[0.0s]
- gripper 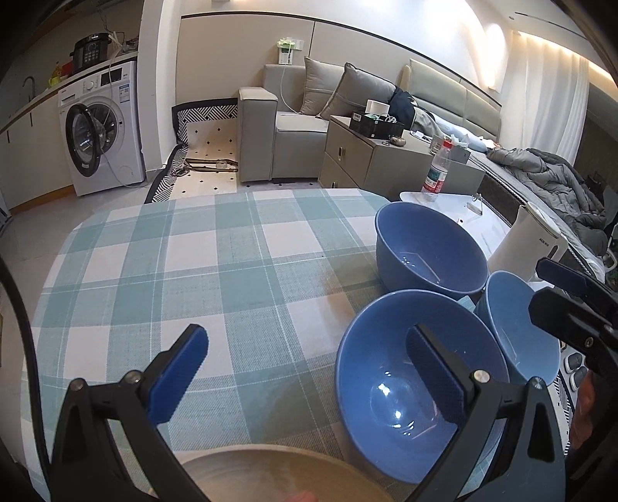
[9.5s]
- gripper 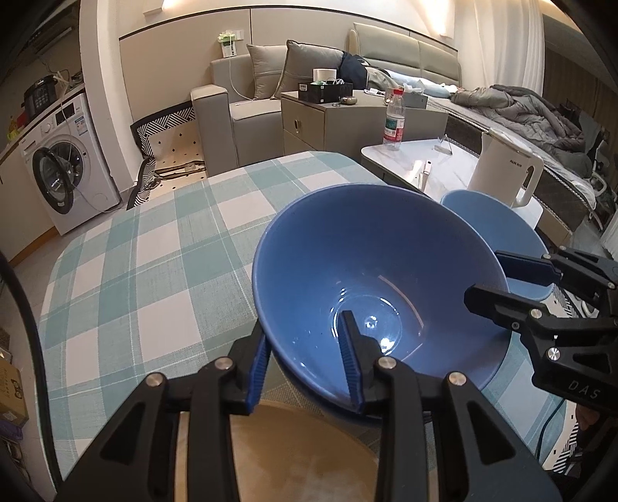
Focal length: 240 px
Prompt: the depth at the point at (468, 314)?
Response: ~14.3 centimetres

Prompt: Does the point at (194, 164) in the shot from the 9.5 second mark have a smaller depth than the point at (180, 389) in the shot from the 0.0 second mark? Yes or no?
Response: no

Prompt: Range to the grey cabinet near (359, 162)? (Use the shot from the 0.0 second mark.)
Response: ~81.1 centimetres

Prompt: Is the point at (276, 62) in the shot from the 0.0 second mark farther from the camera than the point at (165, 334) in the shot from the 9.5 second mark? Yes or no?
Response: yes

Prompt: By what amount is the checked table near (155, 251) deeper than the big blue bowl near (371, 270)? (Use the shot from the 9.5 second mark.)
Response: ~9.5 centimetres

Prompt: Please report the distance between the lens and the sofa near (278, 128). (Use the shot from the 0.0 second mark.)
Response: ~115.4 centimetres

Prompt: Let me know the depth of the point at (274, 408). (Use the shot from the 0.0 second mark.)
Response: ~18.6 centimetres

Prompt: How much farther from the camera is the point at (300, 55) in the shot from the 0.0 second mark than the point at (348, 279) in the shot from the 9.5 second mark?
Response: 116.4 centimetres

